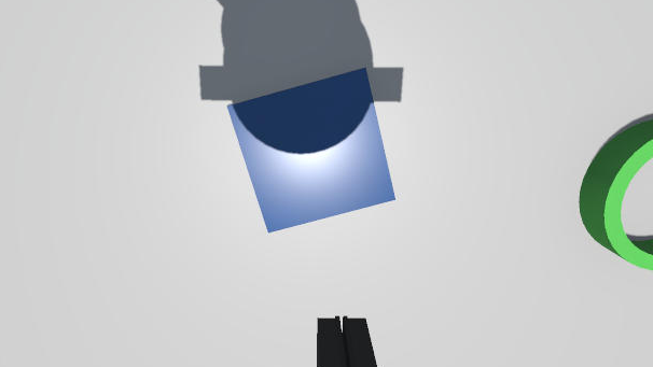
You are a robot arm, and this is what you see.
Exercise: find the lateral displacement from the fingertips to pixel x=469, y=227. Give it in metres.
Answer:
right: 0.103
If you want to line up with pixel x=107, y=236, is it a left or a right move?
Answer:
left
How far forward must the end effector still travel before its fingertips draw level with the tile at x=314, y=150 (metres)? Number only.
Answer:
0.166
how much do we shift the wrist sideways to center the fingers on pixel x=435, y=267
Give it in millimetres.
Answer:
right: 83
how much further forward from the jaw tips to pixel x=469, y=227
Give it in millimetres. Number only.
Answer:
171
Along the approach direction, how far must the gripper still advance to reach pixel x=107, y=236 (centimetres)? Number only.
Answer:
16.7
